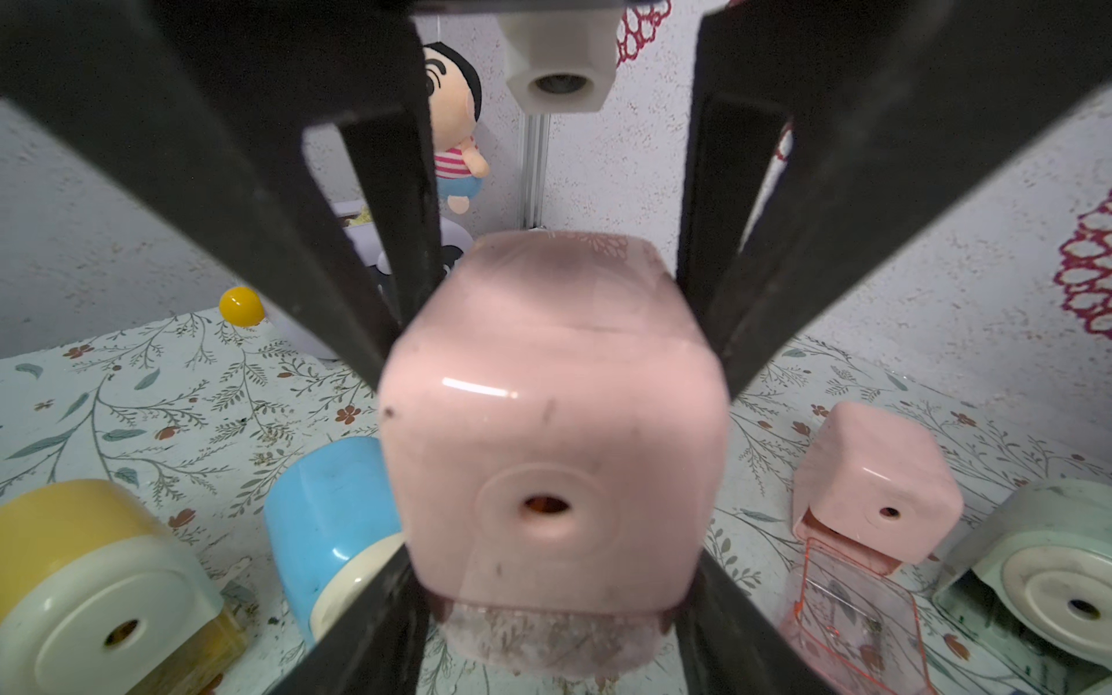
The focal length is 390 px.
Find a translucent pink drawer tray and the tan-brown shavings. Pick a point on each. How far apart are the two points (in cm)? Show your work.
Translucent pink drawer tray: pixel (481, 633), depth ≈ 7.6 cm
Tan-brown shavings: pixel (560, 644), depth ≈ 7.7 cm
Gap across the image ≈ 1.6 cm
Depth gap = 7.7 - 7.6 = 0.1 cm
Distance = √(gap across the image² + depth gap²) = √(1.6² + 0.1²) = 1.6 cm
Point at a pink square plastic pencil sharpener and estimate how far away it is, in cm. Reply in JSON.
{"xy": [553, 420], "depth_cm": 5.0}
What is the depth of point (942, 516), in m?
0.195
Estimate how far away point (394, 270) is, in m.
0.086
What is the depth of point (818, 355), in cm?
44.7
